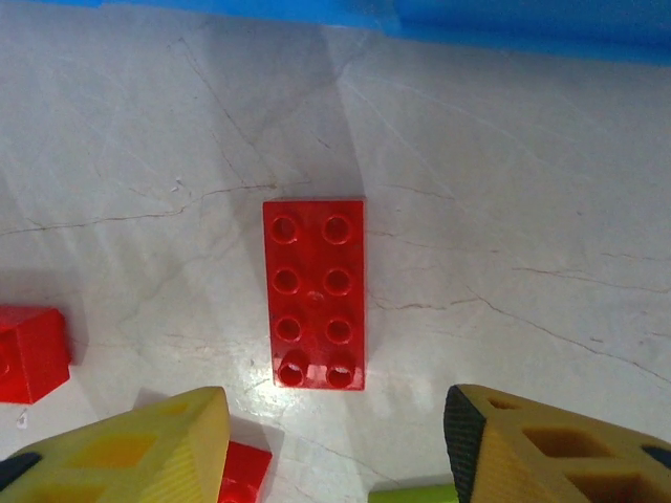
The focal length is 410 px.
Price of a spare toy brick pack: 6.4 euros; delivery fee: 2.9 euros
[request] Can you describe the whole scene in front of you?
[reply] I'm looking down at a pale, marbled surface with thin dark veins, where a red toy brick with two rows of four studs lies near the middle. More red pieces are at the left and lower left, and part of a green object shows at the bottom. A blue object runs along the top edge, and my yellow and black gripper fingers reach in from the bottom corners.
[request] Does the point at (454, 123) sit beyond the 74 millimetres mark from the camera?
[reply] yep
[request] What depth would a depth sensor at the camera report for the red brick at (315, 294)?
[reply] 130 millimetres
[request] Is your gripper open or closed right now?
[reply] It's open.
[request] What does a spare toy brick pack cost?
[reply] 6.4 euros
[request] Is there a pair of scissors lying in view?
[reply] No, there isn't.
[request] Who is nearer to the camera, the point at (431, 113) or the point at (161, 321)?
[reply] the point at (431, 113)
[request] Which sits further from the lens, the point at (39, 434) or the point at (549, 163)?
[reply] the point at (39, 434)
